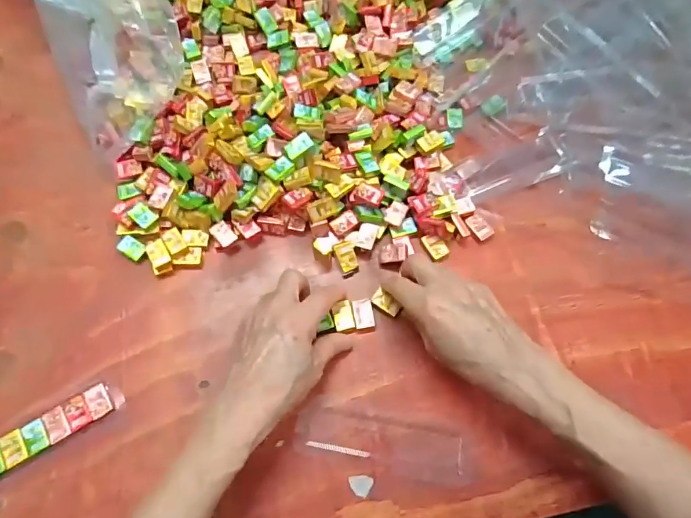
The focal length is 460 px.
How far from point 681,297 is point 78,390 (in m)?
0.528

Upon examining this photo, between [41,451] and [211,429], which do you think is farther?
[41,451]

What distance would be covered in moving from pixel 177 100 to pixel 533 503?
0.484 metres

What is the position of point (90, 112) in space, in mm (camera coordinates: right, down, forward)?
(-251, -144, 449)

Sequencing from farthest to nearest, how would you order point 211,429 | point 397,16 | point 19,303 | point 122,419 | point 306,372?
point 397,16, point 19,303, point 122,419, point 306,372, point 211,429

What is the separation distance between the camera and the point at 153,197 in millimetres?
427

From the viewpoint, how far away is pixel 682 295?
1.356 ft

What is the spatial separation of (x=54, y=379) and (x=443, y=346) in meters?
0.319

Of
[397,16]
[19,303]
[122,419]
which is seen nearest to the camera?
[122,419]

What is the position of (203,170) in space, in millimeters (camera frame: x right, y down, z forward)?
(-134, -84, 431)

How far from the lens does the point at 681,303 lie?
41.0 cm

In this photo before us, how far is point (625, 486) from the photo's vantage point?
29.2 centimetres

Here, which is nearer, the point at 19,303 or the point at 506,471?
the point at 506,471

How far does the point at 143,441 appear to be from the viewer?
36.8cm

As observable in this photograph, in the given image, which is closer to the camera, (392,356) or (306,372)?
(306,372)

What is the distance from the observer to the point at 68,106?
48.3cm

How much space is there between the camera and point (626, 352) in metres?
0.393

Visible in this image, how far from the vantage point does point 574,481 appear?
34.9cm

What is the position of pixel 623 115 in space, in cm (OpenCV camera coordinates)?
(26.3, -13.6, 43.3)

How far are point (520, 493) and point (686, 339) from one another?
0.664 ft

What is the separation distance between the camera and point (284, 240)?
1.421ft

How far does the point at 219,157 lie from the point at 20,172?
0.211 meters

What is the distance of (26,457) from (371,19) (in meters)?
0.520
